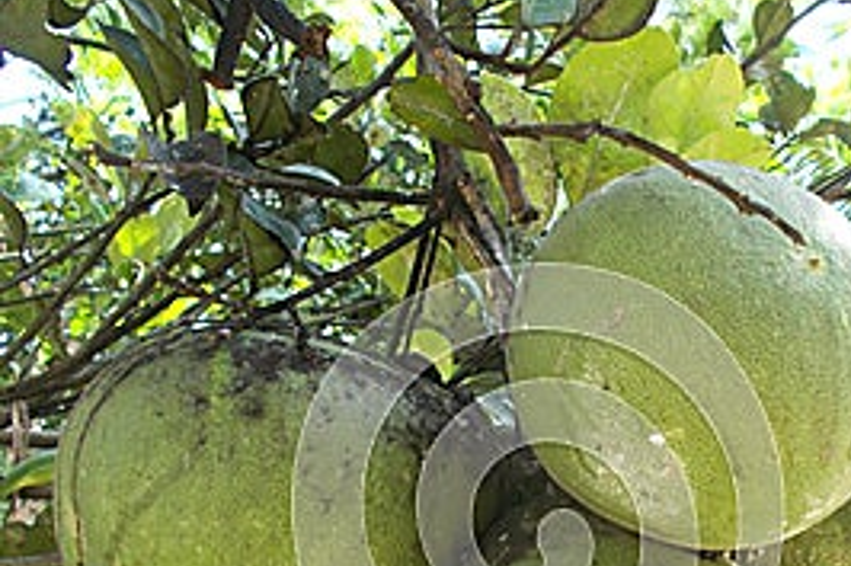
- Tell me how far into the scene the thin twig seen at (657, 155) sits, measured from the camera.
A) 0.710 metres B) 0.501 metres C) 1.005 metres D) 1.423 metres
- A) 0.710 metres
